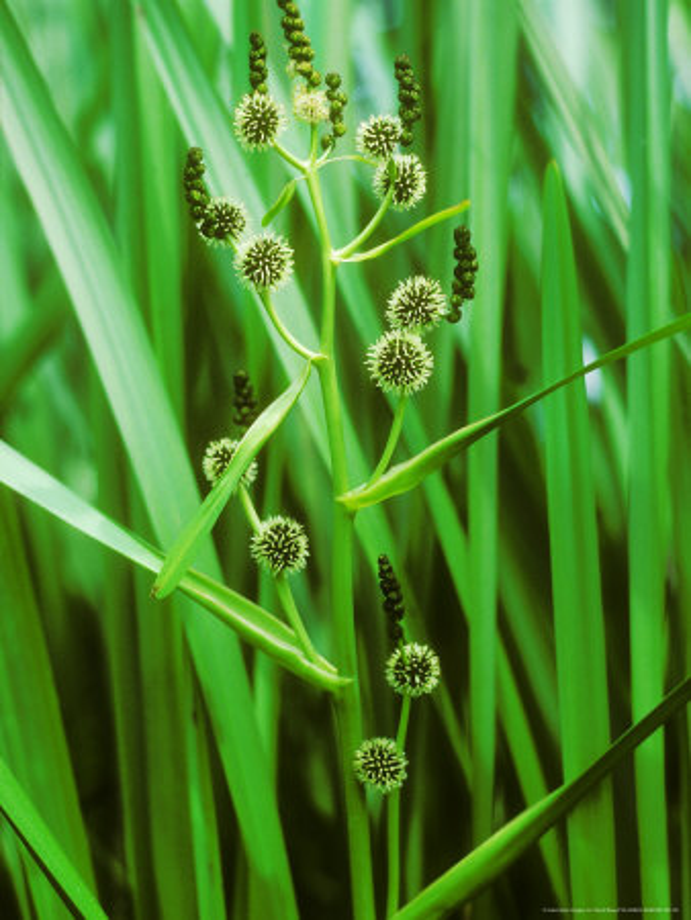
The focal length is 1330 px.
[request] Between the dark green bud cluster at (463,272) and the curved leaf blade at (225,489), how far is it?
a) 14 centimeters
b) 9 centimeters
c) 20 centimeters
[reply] b) 9 centimeters
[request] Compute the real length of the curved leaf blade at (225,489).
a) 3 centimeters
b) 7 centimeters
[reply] b) 7 centimeters
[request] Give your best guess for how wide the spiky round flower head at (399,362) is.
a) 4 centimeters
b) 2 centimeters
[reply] b) 2 centimeters
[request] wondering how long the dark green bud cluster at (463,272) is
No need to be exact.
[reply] 3 centimeters
